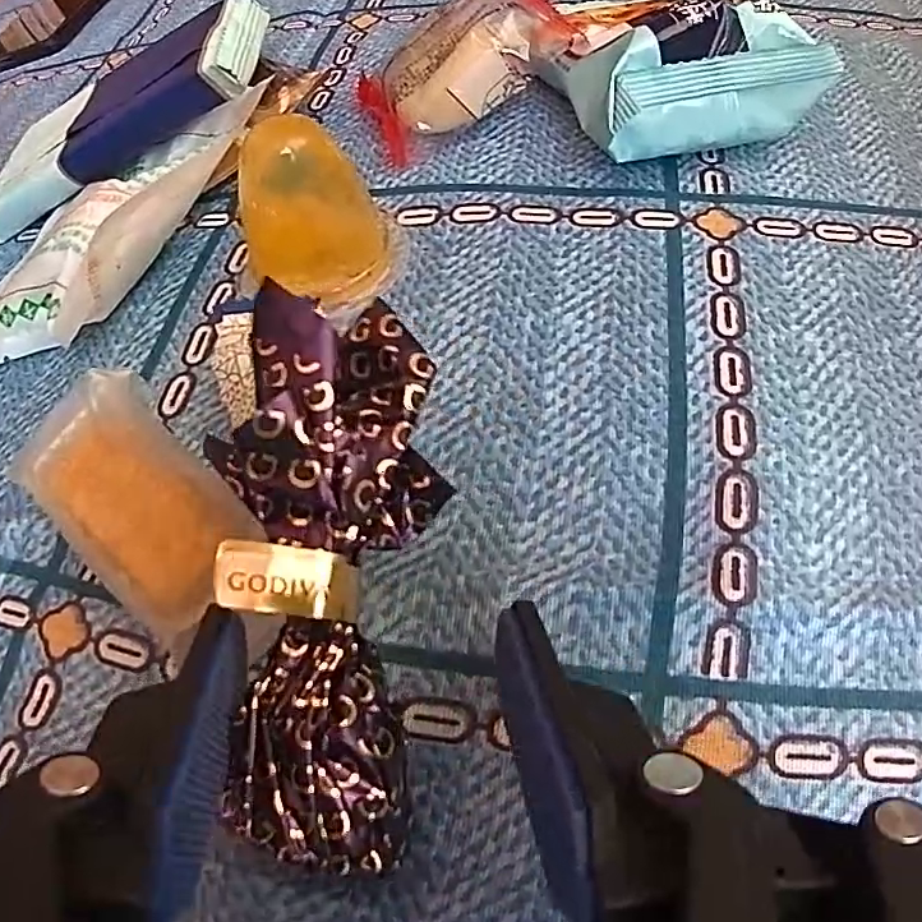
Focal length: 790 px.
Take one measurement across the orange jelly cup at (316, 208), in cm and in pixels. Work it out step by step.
True size: about 3.7 cm
Opposite edges: (246, 267), (359, 173)
Size in pixels = sqrt((359 - 246)^2 + (267 - 173)^2) = 147 px
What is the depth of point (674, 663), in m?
0.121
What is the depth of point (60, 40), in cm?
37.2
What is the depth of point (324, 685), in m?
0.110
